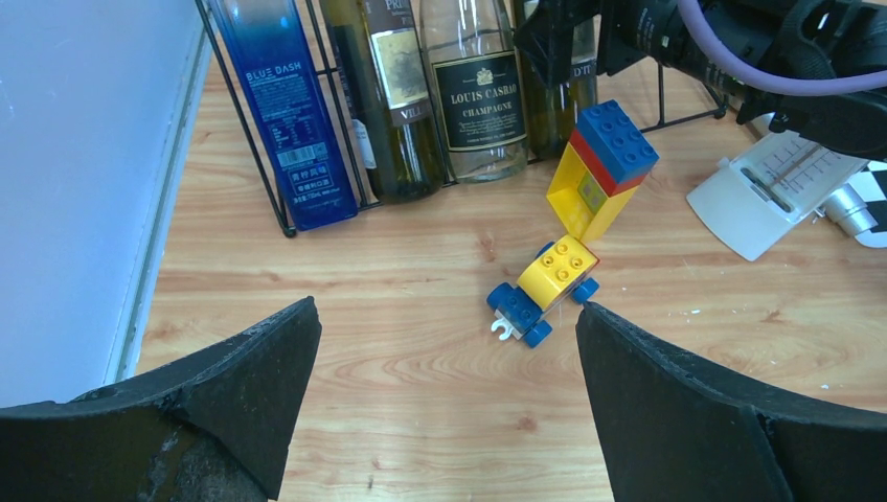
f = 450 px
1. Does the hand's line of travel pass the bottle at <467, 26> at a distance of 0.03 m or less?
nope
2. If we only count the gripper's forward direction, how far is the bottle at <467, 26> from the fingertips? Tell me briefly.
0.31 m from the fingertips.
